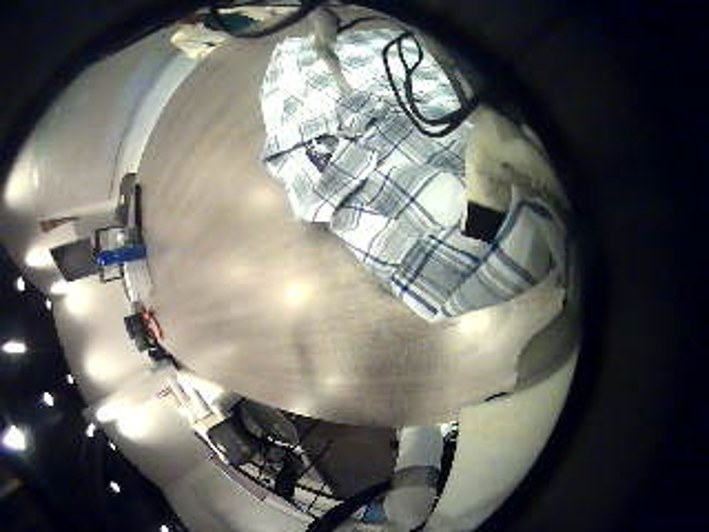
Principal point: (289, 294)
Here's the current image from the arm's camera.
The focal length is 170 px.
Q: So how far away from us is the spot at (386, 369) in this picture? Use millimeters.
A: 181 mm
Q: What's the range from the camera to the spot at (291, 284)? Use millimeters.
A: 225 mm
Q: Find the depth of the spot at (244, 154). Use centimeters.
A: 20.4 cm
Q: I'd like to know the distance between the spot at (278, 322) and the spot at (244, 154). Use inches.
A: 10.8 in
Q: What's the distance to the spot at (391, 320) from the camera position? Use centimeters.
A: 16.5 cm
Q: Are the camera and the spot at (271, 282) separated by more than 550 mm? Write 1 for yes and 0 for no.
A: 0
